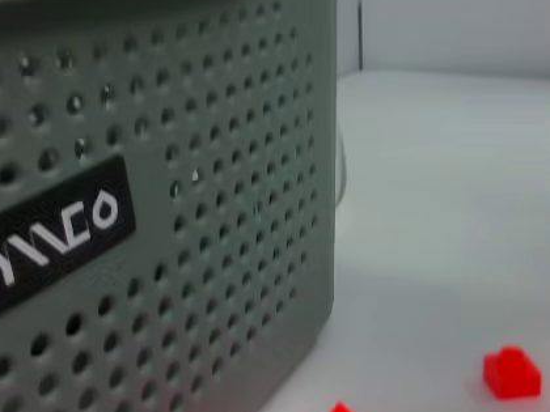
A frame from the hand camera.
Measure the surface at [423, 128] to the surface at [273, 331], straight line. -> 38.0 cm.
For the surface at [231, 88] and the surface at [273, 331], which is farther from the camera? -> The surface at [273, 331].
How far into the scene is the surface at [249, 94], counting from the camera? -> 24.0 cm.
